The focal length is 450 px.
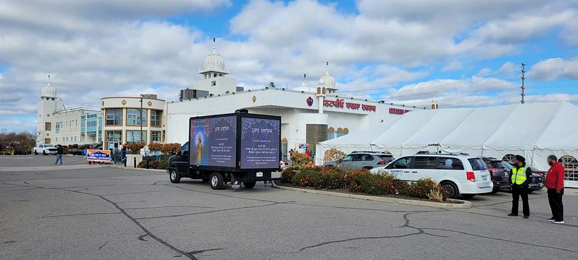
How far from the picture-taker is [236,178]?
1617cm

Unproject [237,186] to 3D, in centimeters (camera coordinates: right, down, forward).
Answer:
(-184, 202, 1608)

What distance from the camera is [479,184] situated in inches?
557

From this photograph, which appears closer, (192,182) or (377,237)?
(377,237)

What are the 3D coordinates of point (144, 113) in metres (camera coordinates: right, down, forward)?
(-21.81, -2.48, 67.44)

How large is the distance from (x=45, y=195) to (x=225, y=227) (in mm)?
8801

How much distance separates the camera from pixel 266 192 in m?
16.2

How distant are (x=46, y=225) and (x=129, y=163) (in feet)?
87.7

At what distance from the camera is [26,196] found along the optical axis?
561 inches

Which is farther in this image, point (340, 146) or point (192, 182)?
point (340, 146)

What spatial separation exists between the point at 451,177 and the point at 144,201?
9627 mm

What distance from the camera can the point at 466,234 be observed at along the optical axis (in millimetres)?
8578

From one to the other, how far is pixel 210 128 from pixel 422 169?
7.98m

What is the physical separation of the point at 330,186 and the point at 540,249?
938 centimetres

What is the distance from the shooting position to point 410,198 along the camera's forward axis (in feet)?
44.9

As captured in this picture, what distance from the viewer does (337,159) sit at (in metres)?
23.6

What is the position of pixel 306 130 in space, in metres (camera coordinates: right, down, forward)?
(1.82, 0.03, 47.81)

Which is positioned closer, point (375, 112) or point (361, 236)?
point (361, 236)

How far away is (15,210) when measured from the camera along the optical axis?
11164 millimetres

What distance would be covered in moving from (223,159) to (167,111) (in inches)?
1958

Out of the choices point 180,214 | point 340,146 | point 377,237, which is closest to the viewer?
point 377,237

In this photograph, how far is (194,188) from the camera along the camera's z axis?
17500mm

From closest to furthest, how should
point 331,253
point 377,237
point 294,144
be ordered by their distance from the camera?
point 331,253, point 377,237, point 294,144
